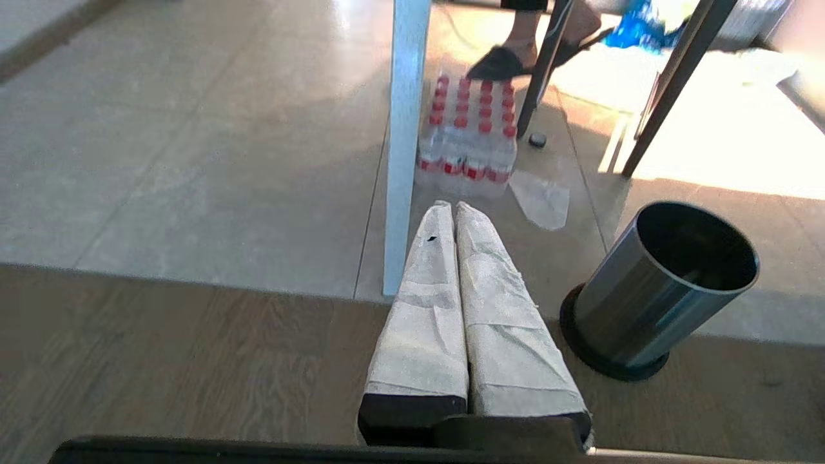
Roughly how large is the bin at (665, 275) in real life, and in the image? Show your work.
Actual size ≈ 37.0 cm
Endpoints: (577, 355), (725, 221)
Size in the image = sqrt((725 - 577)^2 + (355 - 221)^2) = 200 px
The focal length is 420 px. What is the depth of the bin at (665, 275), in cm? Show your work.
Depth = focal length * actual size / size in the image = 420 * 37.0 / 200 = 77.7 cm
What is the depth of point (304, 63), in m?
1.57
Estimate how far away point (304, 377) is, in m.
0.80
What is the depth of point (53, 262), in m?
0.91
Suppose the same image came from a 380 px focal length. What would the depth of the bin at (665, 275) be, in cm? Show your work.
Depth = focal length * actual size / size in the image = 380 * 37.0 / 200 = 70.3 cm
